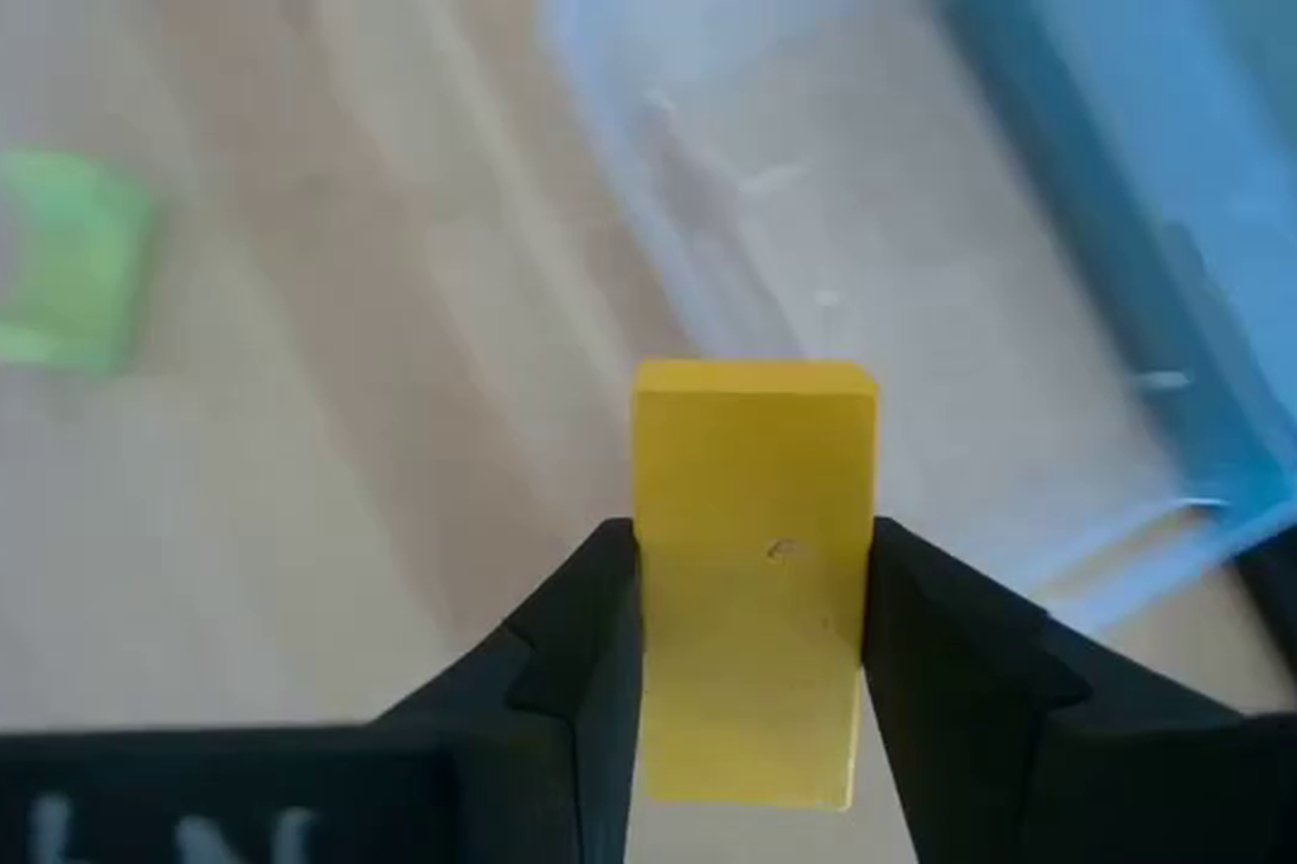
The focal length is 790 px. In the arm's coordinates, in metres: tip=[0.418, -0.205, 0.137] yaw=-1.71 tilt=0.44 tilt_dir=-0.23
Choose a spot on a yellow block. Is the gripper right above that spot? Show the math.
Yellow block: at (756, 576)
Where the gripper would land: (733, 564)
Offset right in the image: about 0.001 m
Offset up in the image: about -0.001 m
Image right, in the arm's axes = (cos(yaw), sin(yaw)) = (cos(-1.71), sin(-1.71)) = (-0.139, -0.990)
Image up, in the arm's axes = (-sin(yaw), cos(yaw)) = (0.990, -0.139)
Move = offset right * image right + offset up * image up = 0.001 * (-0.139, -0.990) + (-0.001) * (0.990, -0.139) = (-0.001, -0.001) m
New position = tip + move = (0.418, -0.205) + (-0.001, -0.001) = (0.417, -0.206) m
Length of the move = sqrt((-0.001)^2 + (-0.001)^2) = 0.001 m
Lined up (within 0.02 m)? 0.001 < 0.02, so yes
